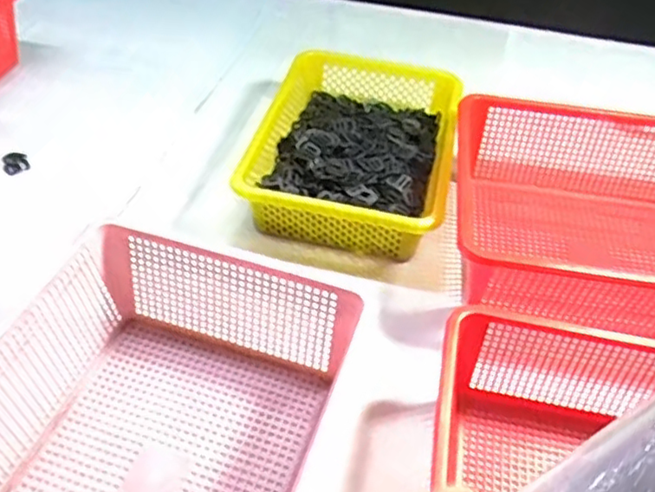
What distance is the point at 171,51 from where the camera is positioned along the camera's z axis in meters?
1.10

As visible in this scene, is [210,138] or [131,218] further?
[210,138]

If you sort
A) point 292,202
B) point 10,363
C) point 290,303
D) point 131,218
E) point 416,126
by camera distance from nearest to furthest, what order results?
point 10,363, point 290,303, point 292,202, point 131,218, point 416,126

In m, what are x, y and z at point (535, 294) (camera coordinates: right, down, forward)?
(0.221, 0.052, 0.691)

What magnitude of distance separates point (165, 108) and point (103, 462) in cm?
58.8

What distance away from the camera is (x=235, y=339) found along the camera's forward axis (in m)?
0.70

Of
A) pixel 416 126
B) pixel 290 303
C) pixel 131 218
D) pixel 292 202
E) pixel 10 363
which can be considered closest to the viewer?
pixel 10 363

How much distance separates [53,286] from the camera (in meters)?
0.61

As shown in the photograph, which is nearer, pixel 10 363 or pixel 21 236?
pixel 10 363

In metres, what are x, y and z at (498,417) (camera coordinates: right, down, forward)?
(0.176, 0.177, 0.666)

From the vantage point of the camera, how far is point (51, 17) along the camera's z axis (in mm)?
1163

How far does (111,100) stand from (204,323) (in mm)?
491

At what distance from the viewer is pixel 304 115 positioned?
3.179ft

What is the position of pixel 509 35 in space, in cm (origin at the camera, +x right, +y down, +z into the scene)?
(33.5, -38.6, 119.2)

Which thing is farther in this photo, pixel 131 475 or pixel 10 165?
pixel 10 165

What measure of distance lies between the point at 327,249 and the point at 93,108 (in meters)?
0.46

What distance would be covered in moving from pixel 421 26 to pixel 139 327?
834 mm

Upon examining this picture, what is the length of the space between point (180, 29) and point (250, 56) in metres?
0.14

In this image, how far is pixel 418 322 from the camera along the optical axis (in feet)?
2.48

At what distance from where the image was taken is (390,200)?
2.787 ft

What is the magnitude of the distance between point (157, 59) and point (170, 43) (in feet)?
0.13

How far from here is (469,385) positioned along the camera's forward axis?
2.236 ft

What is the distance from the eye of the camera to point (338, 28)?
4.297ft
